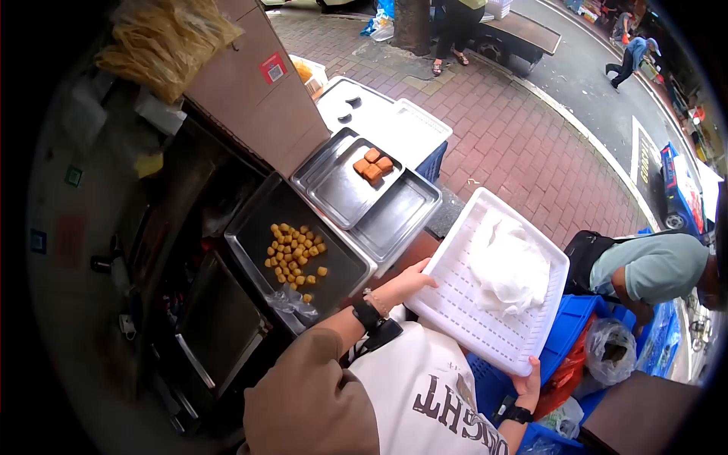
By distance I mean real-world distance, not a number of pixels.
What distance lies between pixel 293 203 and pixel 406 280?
69.3 cm

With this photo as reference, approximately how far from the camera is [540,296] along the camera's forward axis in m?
0.47

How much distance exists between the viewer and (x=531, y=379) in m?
0.37

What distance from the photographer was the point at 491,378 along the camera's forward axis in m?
0.80

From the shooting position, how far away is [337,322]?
0.37m

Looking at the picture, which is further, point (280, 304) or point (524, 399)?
point (280, 304)

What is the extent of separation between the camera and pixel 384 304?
39.5 centimetres

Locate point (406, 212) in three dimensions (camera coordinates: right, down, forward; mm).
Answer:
(112, -92, 983)

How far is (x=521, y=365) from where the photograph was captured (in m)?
0.40

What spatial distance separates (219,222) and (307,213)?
17.24 inches

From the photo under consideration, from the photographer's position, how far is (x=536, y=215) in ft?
4.98

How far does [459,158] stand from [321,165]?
109.2 centimetres

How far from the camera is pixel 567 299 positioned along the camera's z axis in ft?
2.29

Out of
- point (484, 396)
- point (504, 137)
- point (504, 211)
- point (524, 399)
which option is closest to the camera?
point (524, 399)

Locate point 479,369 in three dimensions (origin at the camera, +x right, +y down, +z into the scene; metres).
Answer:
(0.496, 0.680, 0.952)

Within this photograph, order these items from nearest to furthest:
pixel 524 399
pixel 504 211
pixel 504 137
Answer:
pixel 524 399 < pixel 504 211 < pixel 504 137

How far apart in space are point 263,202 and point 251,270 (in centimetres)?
30.6

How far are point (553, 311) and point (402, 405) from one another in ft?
1.62

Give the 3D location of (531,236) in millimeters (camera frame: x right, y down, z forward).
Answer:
(414, 5, 541)

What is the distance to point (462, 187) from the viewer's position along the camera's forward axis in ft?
5.30

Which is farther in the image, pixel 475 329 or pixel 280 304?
pixel 280 304

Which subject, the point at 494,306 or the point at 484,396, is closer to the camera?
the point at 494,306

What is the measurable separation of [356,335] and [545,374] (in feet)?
2.26
